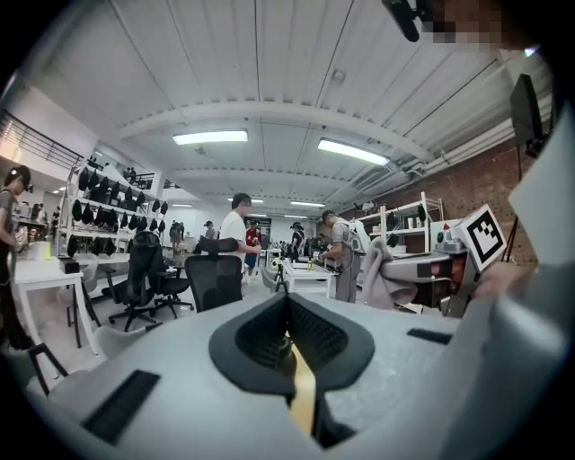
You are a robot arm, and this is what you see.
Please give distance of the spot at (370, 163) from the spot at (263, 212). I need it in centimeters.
approx. 370.4 cm
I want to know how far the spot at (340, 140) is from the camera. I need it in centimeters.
approx. 209.8 cm
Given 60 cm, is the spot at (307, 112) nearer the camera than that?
no
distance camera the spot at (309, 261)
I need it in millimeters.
approx. 1787 mm
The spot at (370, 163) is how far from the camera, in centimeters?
approx. 261.0 cm
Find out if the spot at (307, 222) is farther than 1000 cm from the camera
no
